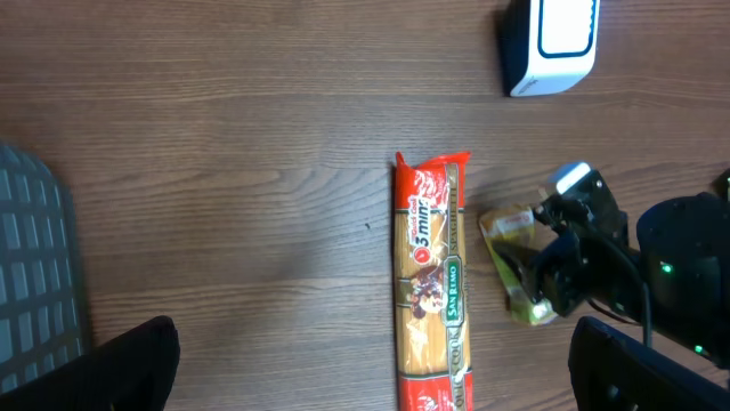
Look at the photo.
How far forward is the grey gridded plastic basket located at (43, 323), measured from the fingertips along where the gripper points?
About 14.2 cm.
Does the grey gridded plastic basket lie on the left-hand or right-hand side of the gripper?
Left.
